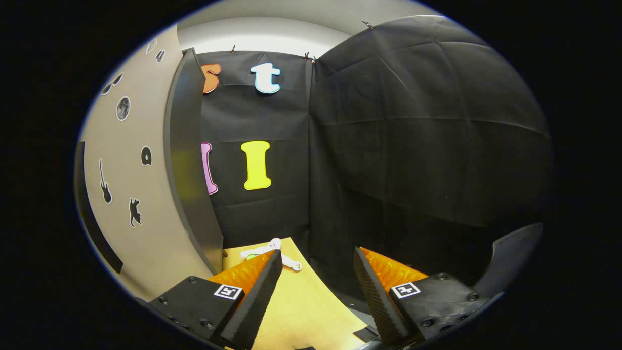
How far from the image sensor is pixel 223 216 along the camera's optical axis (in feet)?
2.419

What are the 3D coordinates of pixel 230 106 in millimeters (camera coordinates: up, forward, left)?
(401, 691, 413)

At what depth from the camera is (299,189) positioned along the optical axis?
37.45 inches

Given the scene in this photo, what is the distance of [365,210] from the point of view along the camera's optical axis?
668 millimetres

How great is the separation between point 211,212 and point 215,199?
0.204 meters

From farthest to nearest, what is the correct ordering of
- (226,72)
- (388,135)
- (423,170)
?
1. (226,72)
2. (388,135)
3. (423,170)

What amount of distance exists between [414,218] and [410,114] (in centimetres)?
41.3

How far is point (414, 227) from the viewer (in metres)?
0.478

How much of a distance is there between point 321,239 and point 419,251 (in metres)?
0.623

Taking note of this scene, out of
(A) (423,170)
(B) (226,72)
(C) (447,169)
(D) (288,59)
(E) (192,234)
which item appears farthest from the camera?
(D) (288,59)

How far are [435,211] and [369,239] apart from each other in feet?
1.142

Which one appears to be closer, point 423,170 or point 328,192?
point 423,170

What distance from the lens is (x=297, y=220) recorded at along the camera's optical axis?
982 mm

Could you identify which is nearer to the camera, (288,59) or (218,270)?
(218,270)

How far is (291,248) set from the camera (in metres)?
0.675

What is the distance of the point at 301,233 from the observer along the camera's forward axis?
1.018 m

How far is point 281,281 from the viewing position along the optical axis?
45.2 centimetres

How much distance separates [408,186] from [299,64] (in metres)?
1.029

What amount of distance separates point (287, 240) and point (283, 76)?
1.046 meters

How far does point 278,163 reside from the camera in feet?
2.832

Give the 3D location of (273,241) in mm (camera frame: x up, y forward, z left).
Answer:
(-326, 636, 164)

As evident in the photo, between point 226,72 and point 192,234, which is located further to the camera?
point 226,72

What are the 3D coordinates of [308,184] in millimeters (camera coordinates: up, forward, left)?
(-66, 979, 12)
